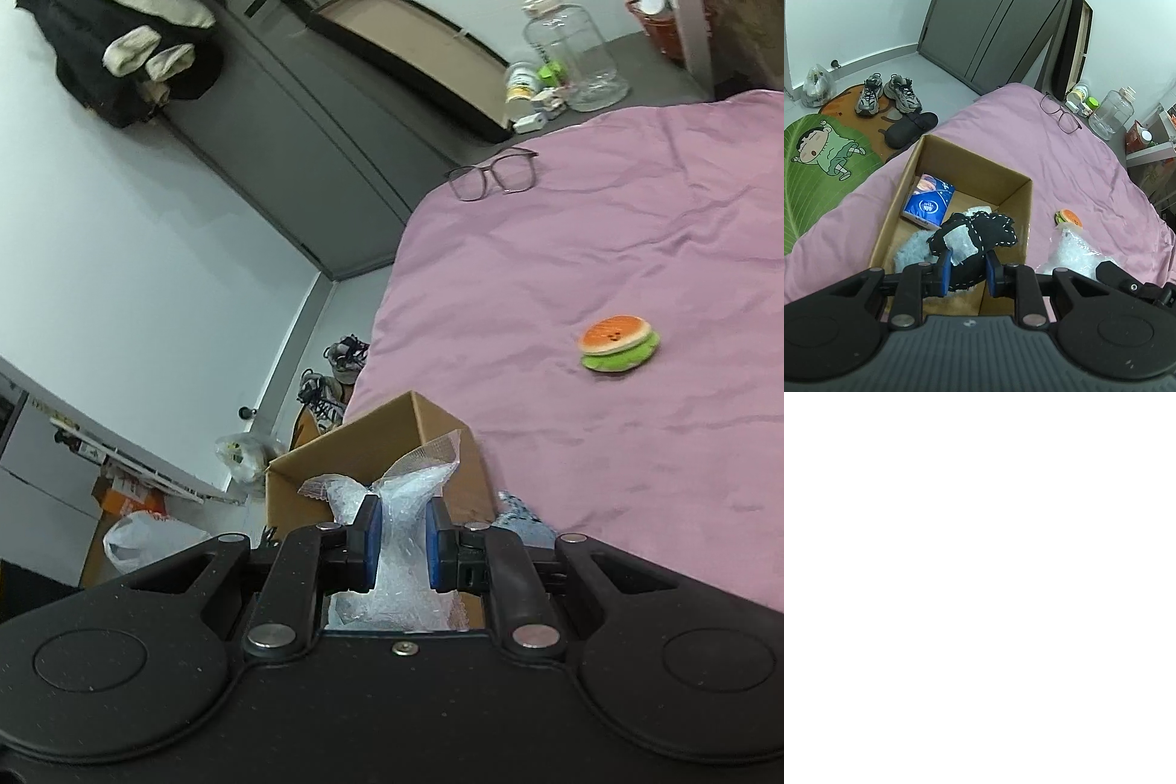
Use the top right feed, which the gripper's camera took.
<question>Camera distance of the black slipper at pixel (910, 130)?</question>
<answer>Somewhere near 91.3 cm.</answer>
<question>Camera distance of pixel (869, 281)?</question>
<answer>Somewhere near 7.9 cm.</answer>
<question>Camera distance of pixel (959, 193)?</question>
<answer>Somewhere near 34.7 cm.</answer>
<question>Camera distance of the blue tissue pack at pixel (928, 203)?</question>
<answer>Somewhere near 29.1 cm.</answer>
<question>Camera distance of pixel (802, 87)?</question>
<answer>Somewhere near 75.1 cm.</answer>
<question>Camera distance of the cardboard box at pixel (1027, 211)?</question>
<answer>Somewhere near 27.4 cm.</answer>
